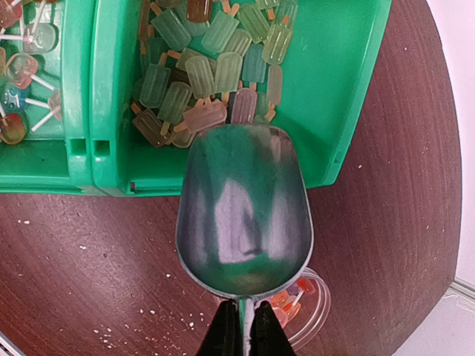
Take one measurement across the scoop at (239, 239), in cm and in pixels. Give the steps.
Real span ~ 5.6 cm
Endpoints: (177, 239), (312, 239)
Span in pixels = 312 - 177 = 135 px
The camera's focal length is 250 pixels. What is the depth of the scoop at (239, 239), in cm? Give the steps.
Distance = focal length * real span / span in pixels = 250 * 5.6 / 135 = 10.4 cm
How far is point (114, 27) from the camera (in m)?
0.063
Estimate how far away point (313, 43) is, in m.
0.138
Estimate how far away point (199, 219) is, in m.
0.100
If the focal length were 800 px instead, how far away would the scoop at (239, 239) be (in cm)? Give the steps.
Distance = focal length * real span / span in pixels = 800 * 5.6 / 135 = 33.2 cm
